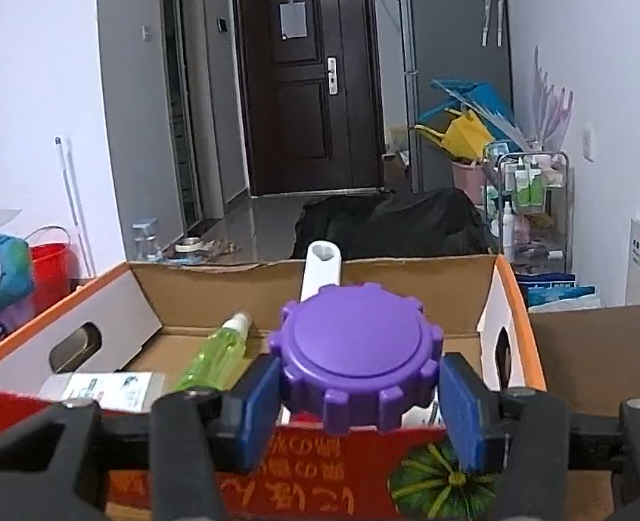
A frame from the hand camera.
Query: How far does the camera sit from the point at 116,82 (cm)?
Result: It's roughly 262.8cm from the lens.
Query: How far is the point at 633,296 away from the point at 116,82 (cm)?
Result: Roughly 248.2cm.
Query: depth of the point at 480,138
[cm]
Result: The camera is 239.1cm from the point at 480,138.
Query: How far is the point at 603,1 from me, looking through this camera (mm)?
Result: About 1284mm.
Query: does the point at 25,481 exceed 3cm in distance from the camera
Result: yes
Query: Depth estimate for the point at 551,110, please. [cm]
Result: Somewhere near 195.7cm.
